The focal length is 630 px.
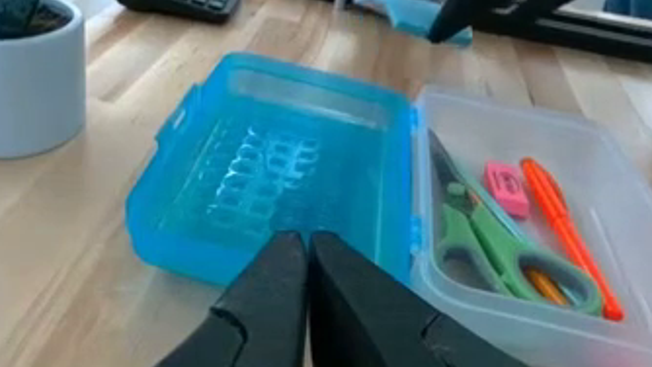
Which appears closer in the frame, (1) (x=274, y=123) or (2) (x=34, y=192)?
(2) (x=34, y=192)

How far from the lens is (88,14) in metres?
0.587

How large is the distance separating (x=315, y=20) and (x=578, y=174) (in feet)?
1.116

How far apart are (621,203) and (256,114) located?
9.53 inches

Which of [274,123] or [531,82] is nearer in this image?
[274,123]

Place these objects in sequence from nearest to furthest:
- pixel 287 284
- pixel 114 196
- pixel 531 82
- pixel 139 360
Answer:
pixel 287 284 < pixel 139 360 < pixel 114 196 < pixel 531 82

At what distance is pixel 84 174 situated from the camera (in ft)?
1.207

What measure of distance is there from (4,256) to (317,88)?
0.251 metres

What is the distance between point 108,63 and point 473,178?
0.303 m

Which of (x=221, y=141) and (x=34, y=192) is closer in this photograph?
(x=34, y=192)

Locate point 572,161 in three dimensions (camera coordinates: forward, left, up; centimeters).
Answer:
(46.1, -17.1, 1.6)

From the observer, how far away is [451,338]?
71mm

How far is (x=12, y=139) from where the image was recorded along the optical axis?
0.362 m

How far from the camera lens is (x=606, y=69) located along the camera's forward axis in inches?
27.41

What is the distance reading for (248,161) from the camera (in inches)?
15.98

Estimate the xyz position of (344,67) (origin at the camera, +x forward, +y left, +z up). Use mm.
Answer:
(583, -16, 107)

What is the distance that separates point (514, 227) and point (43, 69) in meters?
0.285

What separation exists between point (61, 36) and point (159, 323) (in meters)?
0.185

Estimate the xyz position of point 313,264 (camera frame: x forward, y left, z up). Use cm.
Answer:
(9.2, 0.2, -1.2)

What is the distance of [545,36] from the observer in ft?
2.423

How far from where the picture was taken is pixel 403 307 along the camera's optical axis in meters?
0.078

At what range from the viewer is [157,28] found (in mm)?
587

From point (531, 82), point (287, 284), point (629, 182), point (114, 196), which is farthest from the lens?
point (531, 82)
